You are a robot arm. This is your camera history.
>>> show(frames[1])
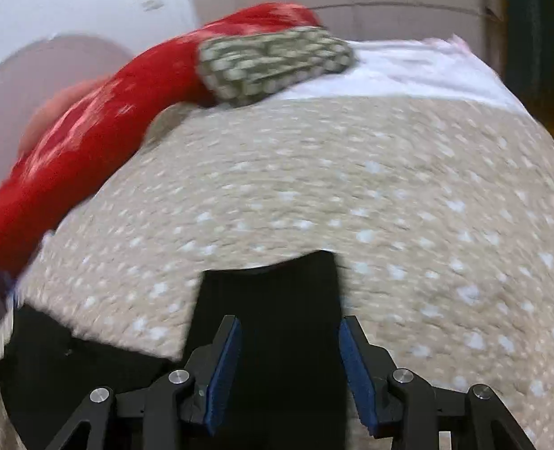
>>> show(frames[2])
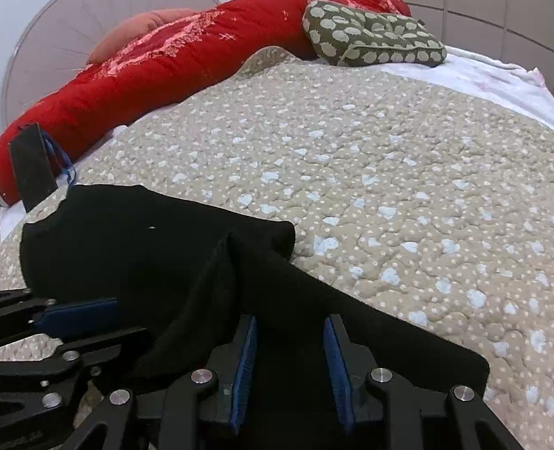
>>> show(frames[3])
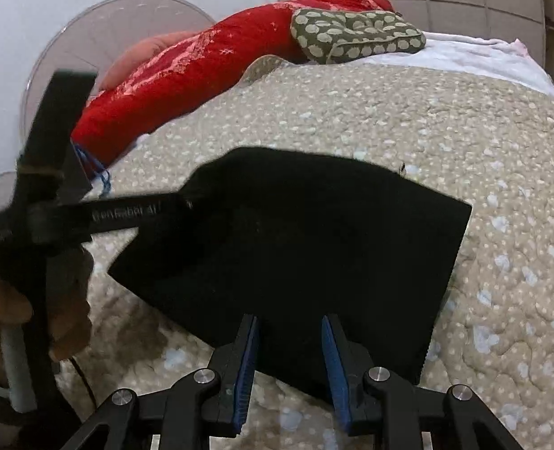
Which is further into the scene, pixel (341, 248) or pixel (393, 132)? pixel (393, 132)
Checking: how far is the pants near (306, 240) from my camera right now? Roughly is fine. approx. 6 in
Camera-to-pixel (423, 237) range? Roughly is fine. approx. 5 in
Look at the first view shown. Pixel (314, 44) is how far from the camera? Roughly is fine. approx. 25 in
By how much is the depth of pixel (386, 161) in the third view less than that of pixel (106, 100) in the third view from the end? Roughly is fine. 10 in
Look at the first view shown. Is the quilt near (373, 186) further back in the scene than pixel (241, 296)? yes
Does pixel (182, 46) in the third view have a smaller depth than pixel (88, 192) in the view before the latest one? no
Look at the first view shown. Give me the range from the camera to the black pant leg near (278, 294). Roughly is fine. approx. 8 in
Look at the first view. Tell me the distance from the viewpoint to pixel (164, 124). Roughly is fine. approx. 22 in
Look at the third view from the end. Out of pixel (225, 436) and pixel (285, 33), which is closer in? pixel (225, 436)
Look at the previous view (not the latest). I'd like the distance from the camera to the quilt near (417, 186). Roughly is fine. approx. 9 in
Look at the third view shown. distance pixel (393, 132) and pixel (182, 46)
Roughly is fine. approx. 28 in
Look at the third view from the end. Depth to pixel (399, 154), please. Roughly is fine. approx. 12 in
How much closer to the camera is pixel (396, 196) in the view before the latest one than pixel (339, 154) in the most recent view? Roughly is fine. 2 in
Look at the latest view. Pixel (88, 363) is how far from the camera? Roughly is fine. approx. 7 in
